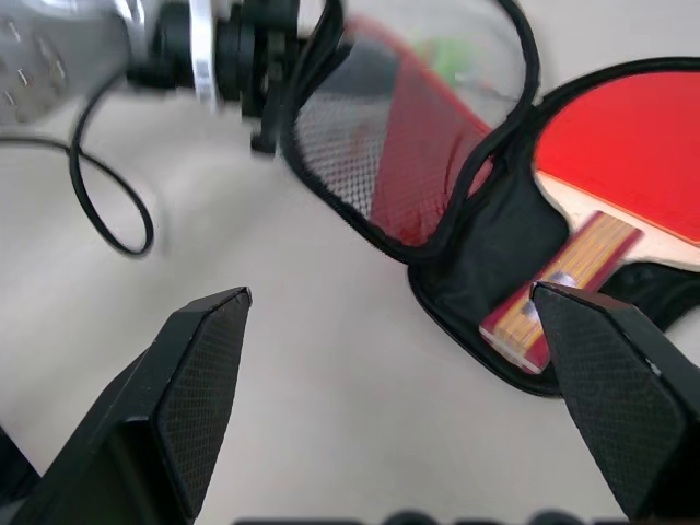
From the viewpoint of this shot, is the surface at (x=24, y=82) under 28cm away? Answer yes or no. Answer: yes
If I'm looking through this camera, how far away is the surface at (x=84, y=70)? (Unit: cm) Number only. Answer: 21.0
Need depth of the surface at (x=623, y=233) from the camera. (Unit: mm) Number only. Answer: 245
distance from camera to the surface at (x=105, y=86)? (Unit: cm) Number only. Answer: 22.7
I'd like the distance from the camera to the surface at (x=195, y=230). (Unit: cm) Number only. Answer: 30.6
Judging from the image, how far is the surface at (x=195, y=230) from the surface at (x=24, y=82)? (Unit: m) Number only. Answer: 0.133
